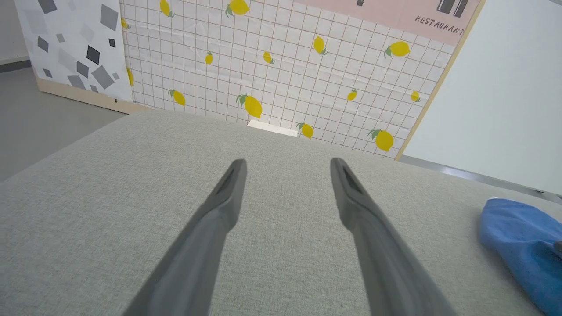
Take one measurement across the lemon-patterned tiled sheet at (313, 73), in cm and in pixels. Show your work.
Real size ≈ 121.7 cm
Opposite edges: (124, 33), (427, 98)
Size in pixels = √((427 - 124)² + (98 - 33)²) = 310 px
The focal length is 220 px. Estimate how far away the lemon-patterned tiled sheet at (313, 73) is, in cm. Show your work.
Distance = focal length × real size / size in pixels = 220 × 121.7 / 310 = 86.4 cm
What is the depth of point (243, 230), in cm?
21.9
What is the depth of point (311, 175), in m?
0.316
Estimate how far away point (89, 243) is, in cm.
18.2
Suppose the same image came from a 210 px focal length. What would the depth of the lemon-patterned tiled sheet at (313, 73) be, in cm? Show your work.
Distance = focal length × real size / size in pixels = 210 × 121.7 / 310 = 82.4 cm
